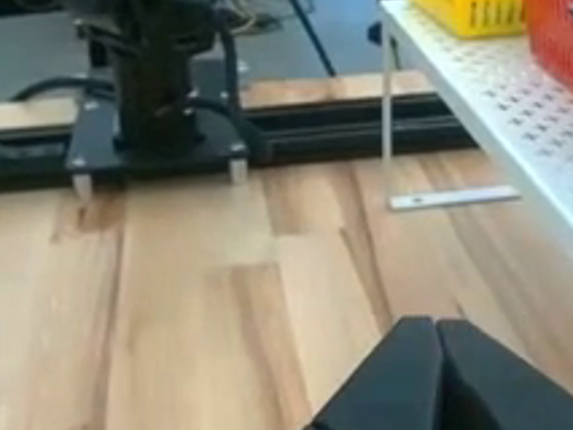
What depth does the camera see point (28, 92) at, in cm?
About 78.5 centimeters.
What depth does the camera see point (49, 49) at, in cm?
About 98.6 centimeters.
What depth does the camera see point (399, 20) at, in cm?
About 47.4 centimeters.
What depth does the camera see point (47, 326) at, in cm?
About 48.0 centimeters.
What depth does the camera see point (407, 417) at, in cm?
About 7.6 centimeters.
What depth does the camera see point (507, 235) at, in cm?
About 53.4 centimeters.
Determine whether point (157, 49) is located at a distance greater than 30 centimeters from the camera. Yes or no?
Yes.
